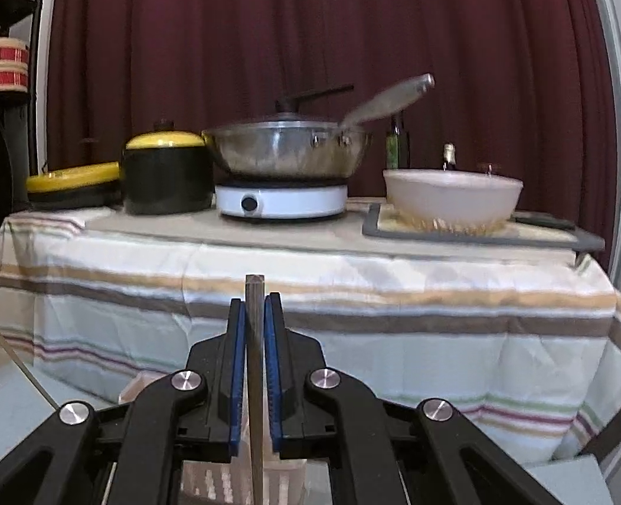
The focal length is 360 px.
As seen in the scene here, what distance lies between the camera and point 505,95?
774 millimetres

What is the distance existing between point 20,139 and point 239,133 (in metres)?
0.891

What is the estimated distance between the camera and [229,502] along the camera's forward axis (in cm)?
31.3

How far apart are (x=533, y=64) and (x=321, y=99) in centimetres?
59.4

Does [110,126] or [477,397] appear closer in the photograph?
[477,397]

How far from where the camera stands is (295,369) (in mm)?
89

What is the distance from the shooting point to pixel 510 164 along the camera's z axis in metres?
0.821

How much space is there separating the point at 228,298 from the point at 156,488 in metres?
0.444

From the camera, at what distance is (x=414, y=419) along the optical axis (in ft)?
0.241

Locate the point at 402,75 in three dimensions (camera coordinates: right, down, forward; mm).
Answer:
(249, -436, 819)

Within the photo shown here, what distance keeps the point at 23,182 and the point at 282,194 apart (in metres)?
0.931

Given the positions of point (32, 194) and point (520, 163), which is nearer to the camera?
point (32, 194)

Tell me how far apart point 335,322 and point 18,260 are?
0.740 meters

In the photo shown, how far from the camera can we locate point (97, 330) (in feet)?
1.868

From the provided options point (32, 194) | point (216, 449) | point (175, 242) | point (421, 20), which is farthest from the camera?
point (421, 20)

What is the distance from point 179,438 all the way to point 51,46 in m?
1.392

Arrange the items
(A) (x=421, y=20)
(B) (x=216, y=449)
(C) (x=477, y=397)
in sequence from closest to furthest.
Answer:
(B) (x=216, y=449), (C) (x=477, y=397), (A) (x=421, y=20)

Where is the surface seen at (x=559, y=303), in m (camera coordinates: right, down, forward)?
(0.324, 0.073, 0.383)

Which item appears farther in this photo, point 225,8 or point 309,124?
point 225,8

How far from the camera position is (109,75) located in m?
0.947

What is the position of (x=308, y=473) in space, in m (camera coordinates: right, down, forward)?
(0.008, 0.275, 0.389)

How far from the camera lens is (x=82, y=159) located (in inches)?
40.45

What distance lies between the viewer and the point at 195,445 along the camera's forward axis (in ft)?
0.209
